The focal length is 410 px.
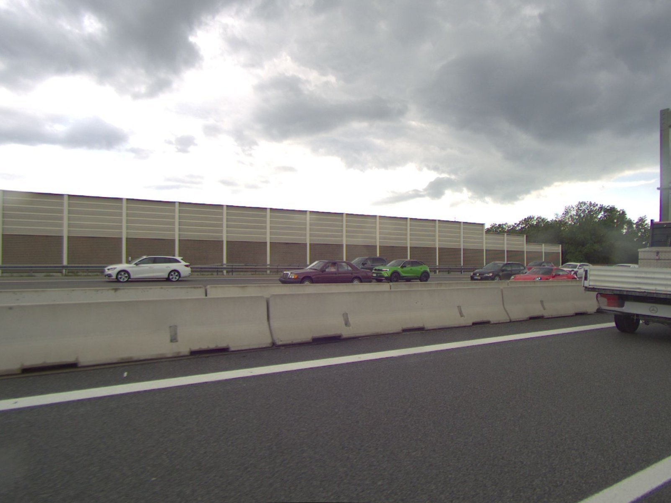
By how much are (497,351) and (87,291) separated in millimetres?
8457

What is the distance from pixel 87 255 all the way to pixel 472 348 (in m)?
32.1

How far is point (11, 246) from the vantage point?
93.8ft

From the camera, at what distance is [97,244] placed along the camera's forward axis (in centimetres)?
3120

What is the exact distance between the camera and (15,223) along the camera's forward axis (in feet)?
94.7

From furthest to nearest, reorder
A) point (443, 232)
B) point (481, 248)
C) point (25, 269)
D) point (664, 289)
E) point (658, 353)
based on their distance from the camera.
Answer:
1. point (481, 248)
2. point (443, 232)
3. point (25, 269)
4. point (658, 353)
5. point (664, 289)

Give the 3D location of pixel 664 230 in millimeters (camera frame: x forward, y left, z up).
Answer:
(8099, -6225, 375)

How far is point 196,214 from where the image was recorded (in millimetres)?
34950

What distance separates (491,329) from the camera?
812cm

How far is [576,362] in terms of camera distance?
19.5 ft

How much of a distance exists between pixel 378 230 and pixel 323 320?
37024 mm

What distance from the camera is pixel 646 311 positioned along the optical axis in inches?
242

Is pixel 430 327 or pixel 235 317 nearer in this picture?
pixel 235 317

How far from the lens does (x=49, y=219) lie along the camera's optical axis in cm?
2989

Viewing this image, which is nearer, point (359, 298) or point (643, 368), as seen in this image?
point (643, 368)

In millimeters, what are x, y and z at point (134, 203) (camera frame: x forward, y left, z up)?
(32640, 16170, 3693)

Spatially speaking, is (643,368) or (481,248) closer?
(643,368)

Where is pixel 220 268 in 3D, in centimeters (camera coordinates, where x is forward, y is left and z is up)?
(3575, 1005, -141)

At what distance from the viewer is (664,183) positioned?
19.9 metres

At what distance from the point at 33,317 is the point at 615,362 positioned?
7.97m

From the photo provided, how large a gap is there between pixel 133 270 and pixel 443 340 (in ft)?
65.0

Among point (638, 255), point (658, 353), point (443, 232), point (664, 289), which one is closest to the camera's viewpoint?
point (664, 289)

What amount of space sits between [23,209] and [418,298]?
32157mm
